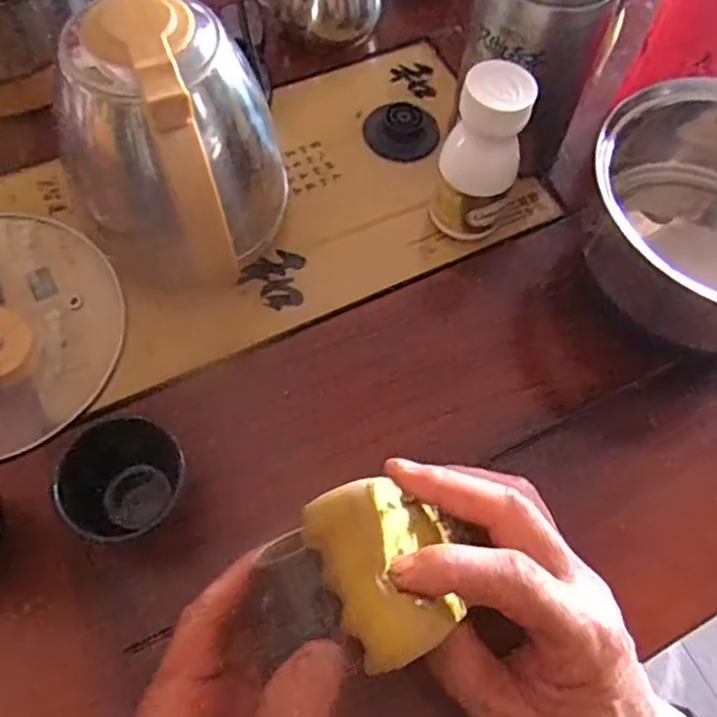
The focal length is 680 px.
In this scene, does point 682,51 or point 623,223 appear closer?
point 623,223

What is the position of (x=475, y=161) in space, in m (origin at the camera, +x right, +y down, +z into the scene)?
(0.070, -0.118, 0.406)

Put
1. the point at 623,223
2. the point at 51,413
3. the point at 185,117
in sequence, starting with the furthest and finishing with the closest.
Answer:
1. the point at 51,413
2. the point at 623,223
3. the point at 185,117

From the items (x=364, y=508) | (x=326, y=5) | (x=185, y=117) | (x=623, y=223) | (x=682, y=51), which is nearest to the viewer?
(x=364, y=508)

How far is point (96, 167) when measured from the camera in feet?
1.238

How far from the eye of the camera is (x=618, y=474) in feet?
1.348

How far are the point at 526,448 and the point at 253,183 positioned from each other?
0.243 metres

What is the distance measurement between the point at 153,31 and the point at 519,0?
20.6 cm

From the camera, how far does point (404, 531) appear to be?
0.275 metres

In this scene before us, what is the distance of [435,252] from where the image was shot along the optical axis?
46.7 centimetres

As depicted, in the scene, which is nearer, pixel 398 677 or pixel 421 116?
pixel 398 677

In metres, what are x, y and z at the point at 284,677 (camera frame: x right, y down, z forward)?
(-0.027, 0.117, 0.249)

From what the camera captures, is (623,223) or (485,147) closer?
(623,223)

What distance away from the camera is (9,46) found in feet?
1.525

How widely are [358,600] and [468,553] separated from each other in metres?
0.045

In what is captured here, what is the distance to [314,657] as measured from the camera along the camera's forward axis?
248mm

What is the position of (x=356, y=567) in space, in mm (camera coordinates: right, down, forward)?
(-1, 79, 256)

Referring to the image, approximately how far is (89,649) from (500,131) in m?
0.369

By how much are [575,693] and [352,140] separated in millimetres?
391

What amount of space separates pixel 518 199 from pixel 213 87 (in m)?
0.229

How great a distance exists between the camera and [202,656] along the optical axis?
27.5 cm

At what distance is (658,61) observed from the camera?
1.526 ft

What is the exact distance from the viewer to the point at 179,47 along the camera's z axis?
1.105 feet
